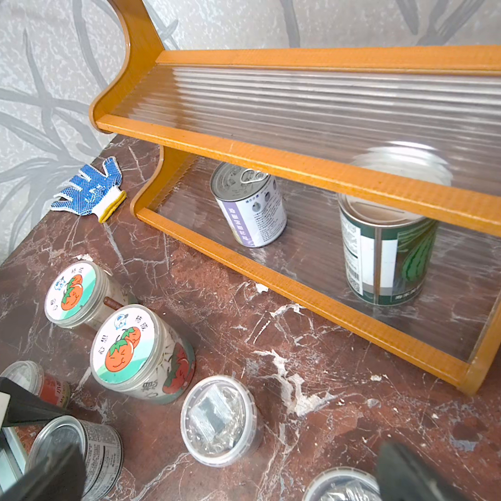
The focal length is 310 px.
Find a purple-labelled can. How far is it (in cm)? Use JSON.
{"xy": [246, 192], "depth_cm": 34.2}
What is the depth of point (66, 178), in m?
0.747
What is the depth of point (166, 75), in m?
0.420
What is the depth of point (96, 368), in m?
0.317
